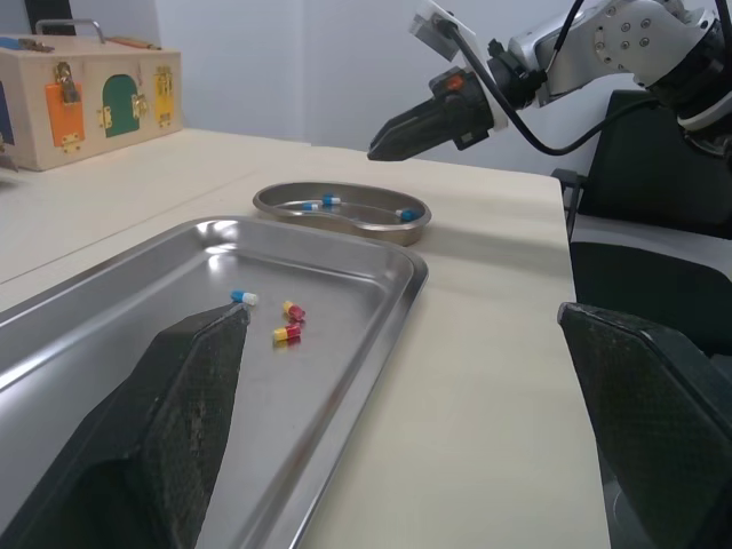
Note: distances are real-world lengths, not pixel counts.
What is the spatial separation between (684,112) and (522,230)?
173 millimetres

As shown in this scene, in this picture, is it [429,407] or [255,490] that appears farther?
[429,407]

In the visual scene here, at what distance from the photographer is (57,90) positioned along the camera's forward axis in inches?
21.13

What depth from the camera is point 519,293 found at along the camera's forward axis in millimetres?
351

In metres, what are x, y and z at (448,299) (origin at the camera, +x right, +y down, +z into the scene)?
(0.060, 0.020, 0.337)

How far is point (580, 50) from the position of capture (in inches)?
13.41

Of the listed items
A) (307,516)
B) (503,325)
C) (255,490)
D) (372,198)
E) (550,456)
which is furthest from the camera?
(372,198)

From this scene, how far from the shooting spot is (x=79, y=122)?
0.576 m

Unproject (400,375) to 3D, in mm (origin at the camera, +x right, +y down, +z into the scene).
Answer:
(18, 59, 257)

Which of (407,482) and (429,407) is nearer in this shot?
(407,482)

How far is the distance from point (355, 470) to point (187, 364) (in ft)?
0.494

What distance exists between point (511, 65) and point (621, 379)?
0.338 metres

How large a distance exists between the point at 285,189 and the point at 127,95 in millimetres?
340

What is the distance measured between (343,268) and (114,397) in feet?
0.989

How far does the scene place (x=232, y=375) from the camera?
89mm

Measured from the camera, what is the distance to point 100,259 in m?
0.356

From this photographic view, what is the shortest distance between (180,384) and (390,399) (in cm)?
18.5

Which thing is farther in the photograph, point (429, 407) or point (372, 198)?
point (372, 198)

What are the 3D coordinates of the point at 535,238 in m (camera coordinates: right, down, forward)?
(0.169, -0.034, 0.455)

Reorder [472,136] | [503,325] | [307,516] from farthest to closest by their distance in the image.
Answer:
[472,136], [503,325], [307,516]

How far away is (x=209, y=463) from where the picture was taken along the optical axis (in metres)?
0.076

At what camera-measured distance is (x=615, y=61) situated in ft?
1.092

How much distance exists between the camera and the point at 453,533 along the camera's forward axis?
17.5 cm
